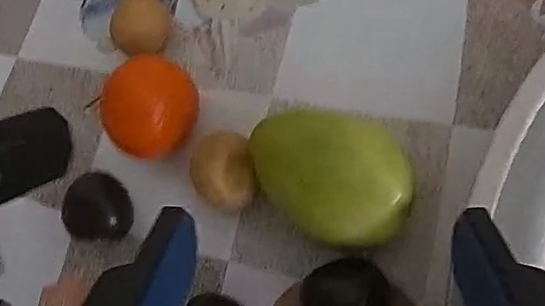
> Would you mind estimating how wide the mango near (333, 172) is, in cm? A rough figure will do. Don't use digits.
Five centimetres
